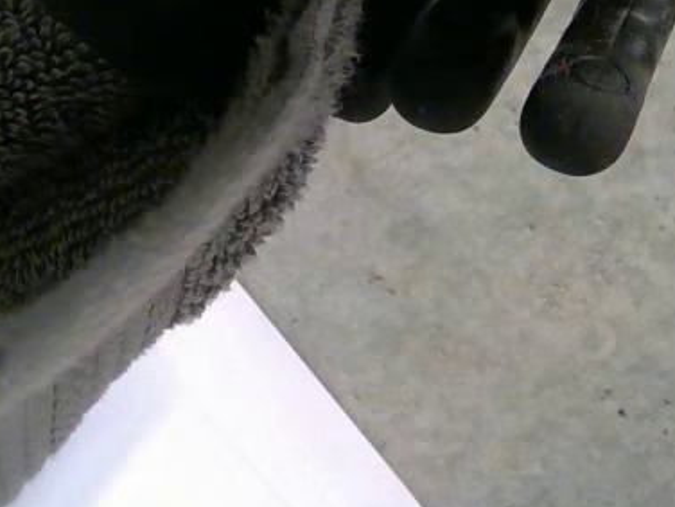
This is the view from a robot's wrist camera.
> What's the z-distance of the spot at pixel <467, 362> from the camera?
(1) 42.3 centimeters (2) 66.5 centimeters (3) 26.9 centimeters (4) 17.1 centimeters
2
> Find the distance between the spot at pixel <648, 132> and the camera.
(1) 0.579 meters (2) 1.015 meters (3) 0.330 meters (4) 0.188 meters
1
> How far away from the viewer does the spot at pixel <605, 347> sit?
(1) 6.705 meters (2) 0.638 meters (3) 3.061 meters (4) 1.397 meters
2
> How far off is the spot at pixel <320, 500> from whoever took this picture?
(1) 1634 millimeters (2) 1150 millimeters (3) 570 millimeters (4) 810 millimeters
3
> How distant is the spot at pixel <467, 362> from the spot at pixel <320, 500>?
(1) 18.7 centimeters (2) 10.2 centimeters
1
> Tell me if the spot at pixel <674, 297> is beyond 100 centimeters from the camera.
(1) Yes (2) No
2
